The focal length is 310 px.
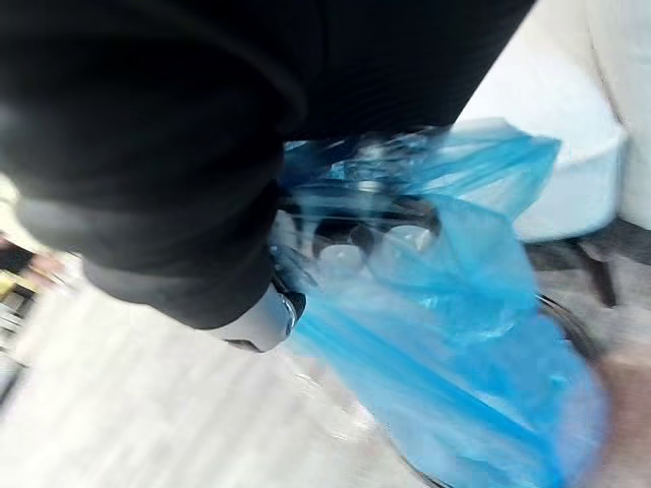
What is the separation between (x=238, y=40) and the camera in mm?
43

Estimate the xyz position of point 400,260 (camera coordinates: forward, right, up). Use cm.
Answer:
(13.0, 3.5, -0.2)

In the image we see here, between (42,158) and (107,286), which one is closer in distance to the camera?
(42,158)

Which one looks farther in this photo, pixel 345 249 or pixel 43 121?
pixel 345 249

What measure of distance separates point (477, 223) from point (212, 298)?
10.5cm

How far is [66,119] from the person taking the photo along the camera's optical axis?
0.039 metres

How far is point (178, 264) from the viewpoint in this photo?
64 millimetres

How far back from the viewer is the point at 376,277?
13.9cm

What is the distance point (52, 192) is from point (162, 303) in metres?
0.034

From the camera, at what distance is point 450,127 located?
0.269ft

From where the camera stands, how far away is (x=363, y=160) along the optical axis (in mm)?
84

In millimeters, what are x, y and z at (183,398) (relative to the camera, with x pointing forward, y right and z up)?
(992, -434, -458)

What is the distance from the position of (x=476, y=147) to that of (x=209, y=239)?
88 millimetres

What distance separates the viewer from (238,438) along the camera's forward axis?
809 mm

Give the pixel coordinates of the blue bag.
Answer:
(448, 334)

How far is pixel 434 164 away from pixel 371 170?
0.90 inches

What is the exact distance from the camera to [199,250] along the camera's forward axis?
65 millimetres

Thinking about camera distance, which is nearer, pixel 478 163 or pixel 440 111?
pixel 440 111
